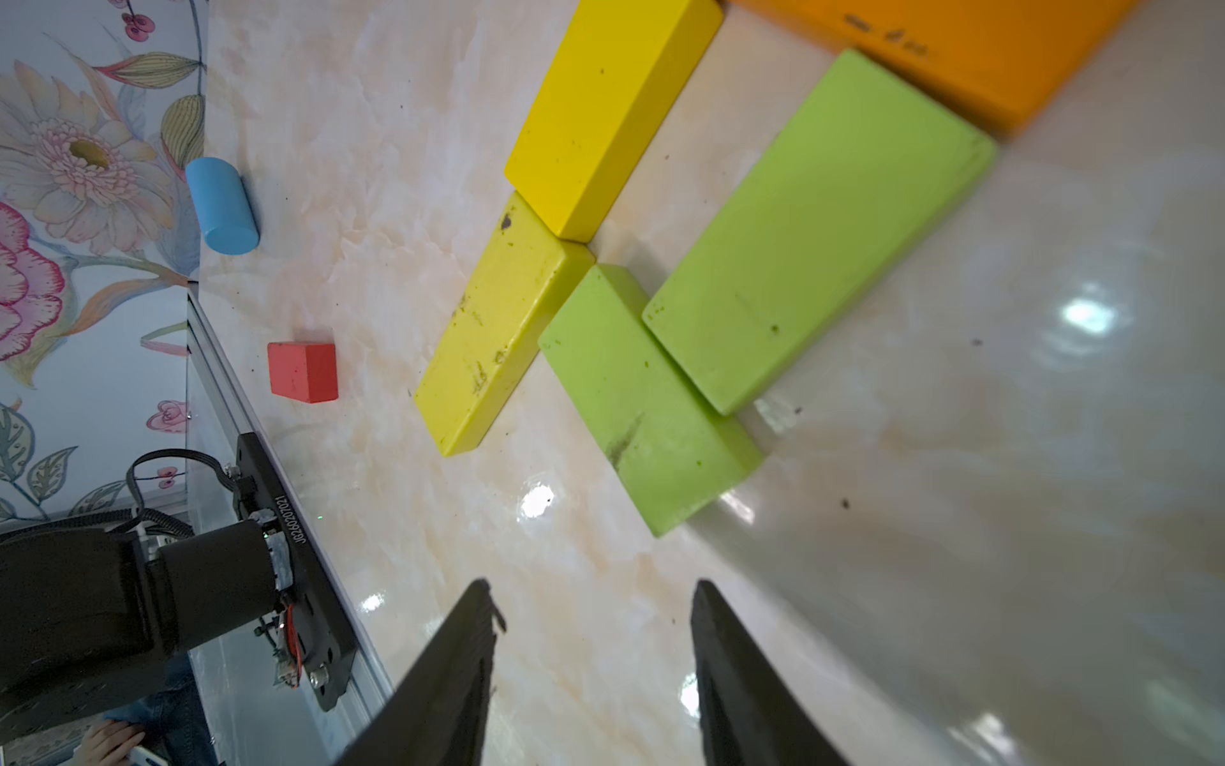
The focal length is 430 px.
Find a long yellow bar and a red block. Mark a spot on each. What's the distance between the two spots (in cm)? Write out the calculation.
Long yellow bar: pixel (529, 272), depth ≈ 12.4 cm
Red block: pixel (300, 362), depth ≈ 23.5 cm
Gap in the image plane ≈ 14.6 cm
Depth gap = 23.5 − 12.4 = 11.1 cm
Total distance = √(gap in the image plane² + depth gap²) = √(14.6² + 11.1²) = 18.3 cm
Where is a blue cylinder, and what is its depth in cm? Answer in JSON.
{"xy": [219, 195], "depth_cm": 28.5}
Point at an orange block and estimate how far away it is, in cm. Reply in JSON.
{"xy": [989, 54], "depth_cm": 6.4}
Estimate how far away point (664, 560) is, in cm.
12.2
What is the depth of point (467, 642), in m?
0.077
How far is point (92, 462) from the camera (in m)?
0.469
